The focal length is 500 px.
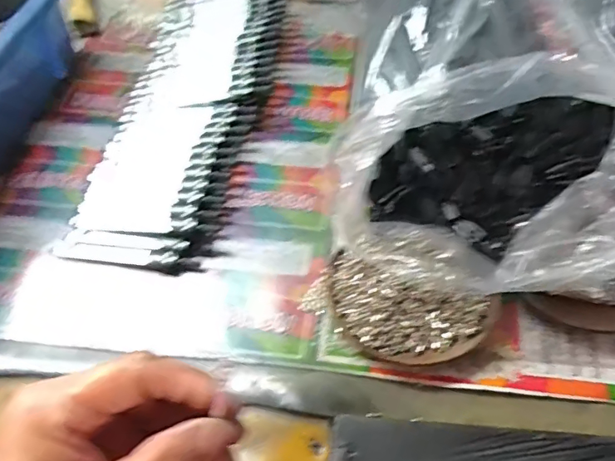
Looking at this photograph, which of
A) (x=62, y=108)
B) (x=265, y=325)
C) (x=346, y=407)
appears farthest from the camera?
(x=62, y=108)

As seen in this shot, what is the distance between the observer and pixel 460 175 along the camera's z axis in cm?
38.1

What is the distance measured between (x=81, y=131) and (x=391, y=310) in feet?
1.097

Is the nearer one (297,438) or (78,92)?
(297,438)

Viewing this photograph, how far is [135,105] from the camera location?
48.0 centimetres

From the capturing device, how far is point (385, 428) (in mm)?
285

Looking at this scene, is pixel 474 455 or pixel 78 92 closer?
pixel 474 455

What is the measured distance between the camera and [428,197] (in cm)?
38.0

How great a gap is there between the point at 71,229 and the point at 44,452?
0.814 ft

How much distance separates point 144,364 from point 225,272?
0.587 ft

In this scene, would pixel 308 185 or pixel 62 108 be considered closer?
pixel 308 185

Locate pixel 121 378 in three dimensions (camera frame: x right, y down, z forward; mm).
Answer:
(-72, 58, 192)

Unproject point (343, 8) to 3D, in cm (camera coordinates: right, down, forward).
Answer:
(4.1, -23.7, 56.8)

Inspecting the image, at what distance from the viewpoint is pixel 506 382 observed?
309 millimetres

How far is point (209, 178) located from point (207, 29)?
19.7 cm

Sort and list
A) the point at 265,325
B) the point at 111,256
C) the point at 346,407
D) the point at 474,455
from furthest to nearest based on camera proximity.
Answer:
1. the point at 111,256
2. the point at 265,325
3. the point at 346,407
4. the point at 474,455

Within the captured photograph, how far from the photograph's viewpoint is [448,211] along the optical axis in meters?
0.382

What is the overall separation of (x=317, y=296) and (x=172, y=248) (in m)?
0.114

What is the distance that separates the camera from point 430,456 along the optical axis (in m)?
0.271

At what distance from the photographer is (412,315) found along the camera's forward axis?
0.322m

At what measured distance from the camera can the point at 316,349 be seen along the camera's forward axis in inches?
12.96

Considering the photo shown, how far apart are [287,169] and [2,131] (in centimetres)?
23.4

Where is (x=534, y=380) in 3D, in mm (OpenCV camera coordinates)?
(149, 98, 311)
